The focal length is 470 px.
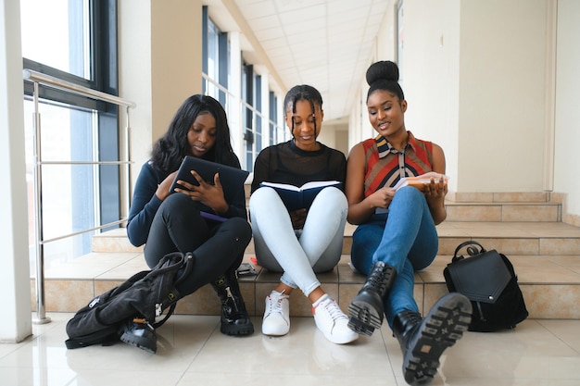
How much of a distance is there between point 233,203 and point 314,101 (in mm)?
535

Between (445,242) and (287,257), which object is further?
(445,242)

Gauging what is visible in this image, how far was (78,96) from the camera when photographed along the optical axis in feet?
8.59

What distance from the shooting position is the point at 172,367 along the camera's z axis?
1.47 metres

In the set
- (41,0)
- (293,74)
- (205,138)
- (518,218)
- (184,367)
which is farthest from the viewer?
(293,74)

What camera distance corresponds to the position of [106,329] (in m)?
1.60

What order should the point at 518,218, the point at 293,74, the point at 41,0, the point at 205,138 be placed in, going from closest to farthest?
the point at 205,138, the point at 41,0, the point at 518,218, the point at 293,74

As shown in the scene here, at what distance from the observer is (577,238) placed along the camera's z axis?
2.53 meters

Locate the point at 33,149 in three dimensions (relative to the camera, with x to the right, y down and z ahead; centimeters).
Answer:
(-101, -17, 184)

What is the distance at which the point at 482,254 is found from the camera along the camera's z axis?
183 cm

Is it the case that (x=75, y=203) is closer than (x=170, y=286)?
No

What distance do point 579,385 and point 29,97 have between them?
2.41 meters

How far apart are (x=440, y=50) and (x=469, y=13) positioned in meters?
0.58

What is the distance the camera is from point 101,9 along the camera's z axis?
9.48 ft

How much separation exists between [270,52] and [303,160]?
6183mm

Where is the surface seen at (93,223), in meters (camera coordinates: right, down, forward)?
(-1.20, 0.19, 2.84)

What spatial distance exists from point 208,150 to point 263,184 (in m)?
0.27

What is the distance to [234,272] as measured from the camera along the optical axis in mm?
1844

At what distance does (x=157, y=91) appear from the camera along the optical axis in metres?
3.02

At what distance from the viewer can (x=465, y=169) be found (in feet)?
11.5

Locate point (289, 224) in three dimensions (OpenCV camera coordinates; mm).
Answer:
(-2, 118, 1746)

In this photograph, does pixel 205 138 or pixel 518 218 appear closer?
pixel 205 138

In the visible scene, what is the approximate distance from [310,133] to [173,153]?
565mm
